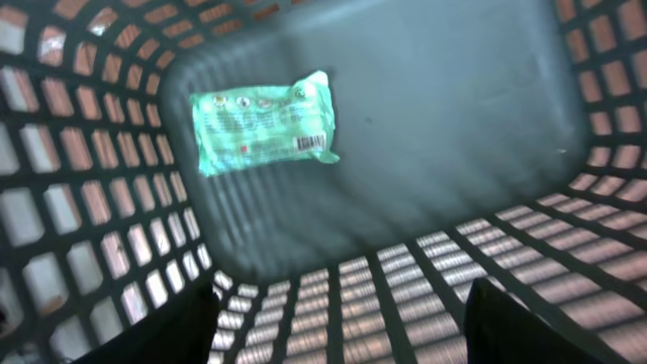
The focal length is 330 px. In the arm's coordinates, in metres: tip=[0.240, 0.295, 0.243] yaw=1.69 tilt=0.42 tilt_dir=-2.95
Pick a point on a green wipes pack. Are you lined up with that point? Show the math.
Green wipes pack: pixel (261, 124)
Where the gripper would land: (330, 209)
Error right in the image: about -0.062 m
Error up in the image: about 0.077 m
Image right, in the arm's axes = (cos(yaw), sin(yaw)) = (cos(1.69), sin(1.69)) = (-0.119, 0.993)
Image up, in the arm's axes = (-sin(yaw), cos(yaw)) = (-0.993, -0.119)
Move = error right * image right + error up * image up = -0.062 * (-0.119, 0.993) + 0.077 * (-0.993, -0.119) = (-0.069, -0.071) m
Target = tip + move = (0.240, 0.295) + (-0.069, -0.071) = (0.171, 0.224) m
Distance to move = sqrt((-0.069)^2 + (-0.071)^2) = 0.099 m
Lined up (within 0.02 m)? 0.099 >= 0.02, so no
